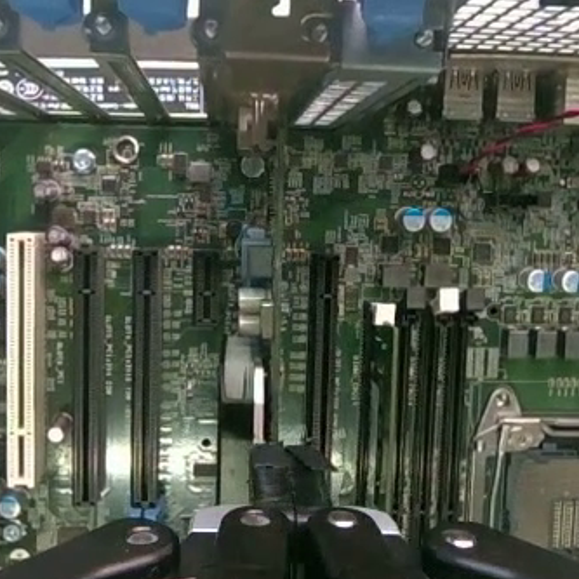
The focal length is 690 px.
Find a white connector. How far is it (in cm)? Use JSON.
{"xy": [25, 279], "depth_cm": 22.6}
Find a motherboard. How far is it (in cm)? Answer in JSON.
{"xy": [466, 326], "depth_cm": 24.0}
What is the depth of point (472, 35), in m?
0.19
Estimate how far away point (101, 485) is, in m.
0.24
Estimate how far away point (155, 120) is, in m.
0.23
